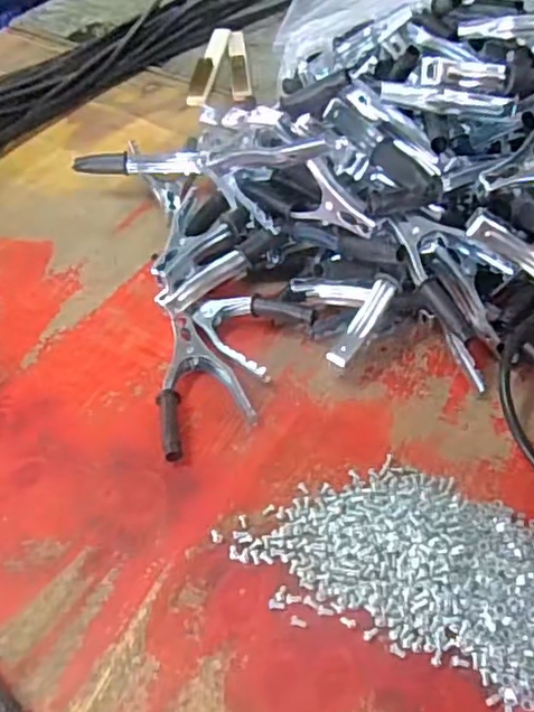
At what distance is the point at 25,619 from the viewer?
45.7 cm

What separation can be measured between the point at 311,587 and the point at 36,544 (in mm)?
211

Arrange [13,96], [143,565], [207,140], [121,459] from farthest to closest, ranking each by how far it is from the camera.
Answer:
1. [13,96]
2. [207,140]
3. [121,459]
4. [143,565]

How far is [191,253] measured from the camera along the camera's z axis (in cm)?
62.7

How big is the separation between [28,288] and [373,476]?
16.28 inches

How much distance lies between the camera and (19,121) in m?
0.900

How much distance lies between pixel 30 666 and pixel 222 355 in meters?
0.289

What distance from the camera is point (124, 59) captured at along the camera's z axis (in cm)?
100.6

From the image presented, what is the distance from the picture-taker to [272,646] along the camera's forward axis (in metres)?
0.433

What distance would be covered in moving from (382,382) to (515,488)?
14.6 centimetres

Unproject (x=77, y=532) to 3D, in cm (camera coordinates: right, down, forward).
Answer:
(-14.5, 13.6, 49.9)

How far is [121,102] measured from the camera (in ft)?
3.129

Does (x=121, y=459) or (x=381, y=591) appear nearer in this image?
(x=381, y=591)

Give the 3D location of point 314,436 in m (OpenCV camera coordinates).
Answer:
(0.040, 0.068, 0.546)

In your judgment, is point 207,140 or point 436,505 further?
point 207,140

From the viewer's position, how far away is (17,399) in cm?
59.4

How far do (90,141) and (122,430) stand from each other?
488 millimetres

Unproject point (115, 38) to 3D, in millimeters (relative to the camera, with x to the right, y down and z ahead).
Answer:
(-229, -479, 1041)

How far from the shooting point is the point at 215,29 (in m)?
1.054

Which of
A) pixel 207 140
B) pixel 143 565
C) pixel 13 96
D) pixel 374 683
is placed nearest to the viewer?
pixel 374 683

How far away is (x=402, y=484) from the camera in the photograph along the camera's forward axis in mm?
505

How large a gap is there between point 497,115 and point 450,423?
271 mm

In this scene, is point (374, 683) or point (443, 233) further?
point (443, 233)
